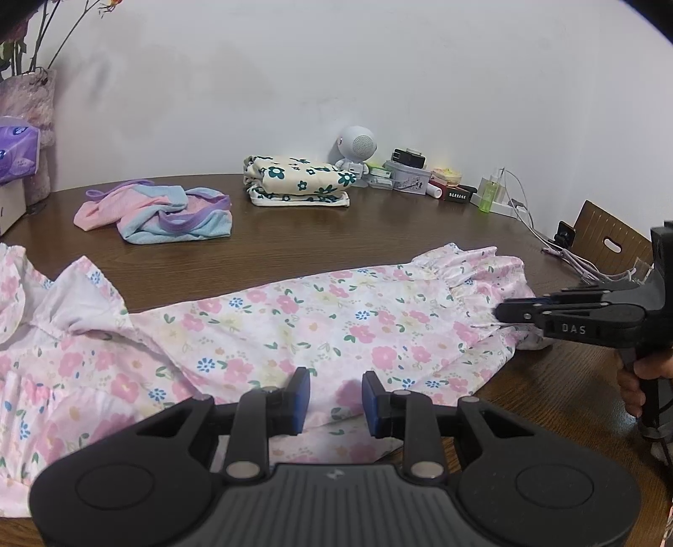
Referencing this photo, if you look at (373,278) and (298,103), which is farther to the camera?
(298,103)

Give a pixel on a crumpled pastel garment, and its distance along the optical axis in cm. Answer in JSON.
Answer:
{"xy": [164, 215], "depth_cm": 28.7}

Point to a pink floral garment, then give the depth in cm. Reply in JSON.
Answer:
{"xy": [337, 320], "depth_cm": 21.6}

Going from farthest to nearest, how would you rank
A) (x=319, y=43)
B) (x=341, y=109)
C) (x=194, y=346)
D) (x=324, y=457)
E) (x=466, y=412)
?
(x=341, y=109), (x=319, y=43), (x=194, y=346), (x=324, y=457), (x=466, y=412)

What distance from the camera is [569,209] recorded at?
1.282 meters

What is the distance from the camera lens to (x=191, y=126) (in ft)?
1.599

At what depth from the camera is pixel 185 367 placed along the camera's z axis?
0.153 m

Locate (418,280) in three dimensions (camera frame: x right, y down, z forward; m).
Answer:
(0.073, -0.022, 0.270)

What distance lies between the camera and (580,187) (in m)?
1.206

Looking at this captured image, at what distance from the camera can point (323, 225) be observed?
395mm

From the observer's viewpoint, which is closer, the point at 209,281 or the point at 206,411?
the point at 206,411

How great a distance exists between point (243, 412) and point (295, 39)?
0.685 metres

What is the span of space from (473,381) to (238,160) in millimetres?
596

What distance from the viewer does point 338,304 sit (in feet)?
0.759

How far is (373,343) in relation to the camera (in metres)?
0.204

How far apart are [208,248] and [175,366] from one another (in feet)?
0.540

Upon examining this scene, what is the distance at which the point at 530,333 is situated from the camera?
244 mm

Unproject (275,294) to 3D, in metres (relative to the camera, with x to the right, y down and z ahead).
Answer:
(-0.044, -0.008, 0.222)

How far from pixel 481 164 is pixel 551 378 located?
2.875ft

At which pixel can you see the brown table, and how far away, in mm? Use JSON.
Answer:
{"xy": [379, 236], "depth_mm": 403}
